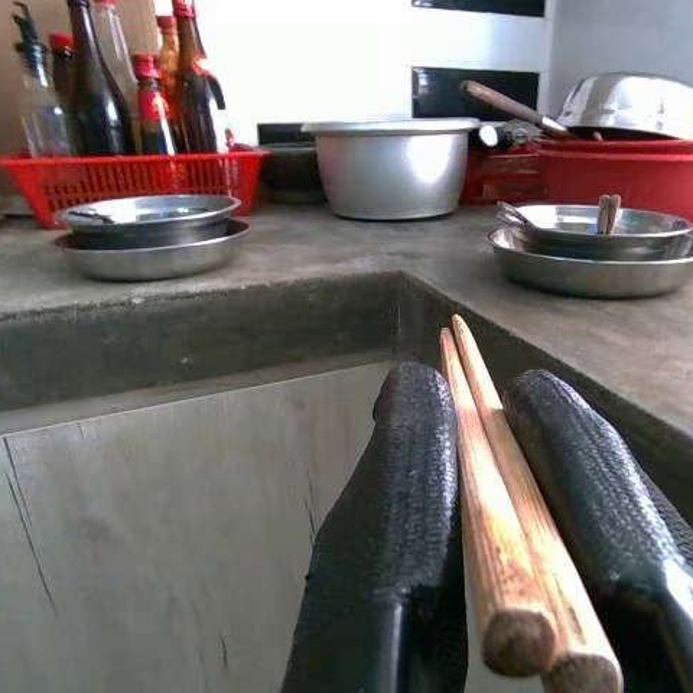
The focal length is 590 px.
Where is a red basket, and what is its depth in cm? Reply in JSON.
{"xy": [54, 184], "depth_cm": 68.1}
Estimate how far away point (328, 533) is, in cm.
6.4
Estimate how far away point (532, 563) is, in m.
0.06
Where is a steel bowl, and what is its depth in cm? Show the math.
Location: (393, 169)
Edge pixels: (321, 172), (465, 167)
Span in pixels = sqrt((465 - 321)^2 + (172 - 167)^2) = 144 px
True span: about 18.9 cm
Depth = focal length * true span / span in pixels = 590 * 18.9 / 144 = 77.4 cm
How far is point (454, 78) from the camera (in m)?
1.06
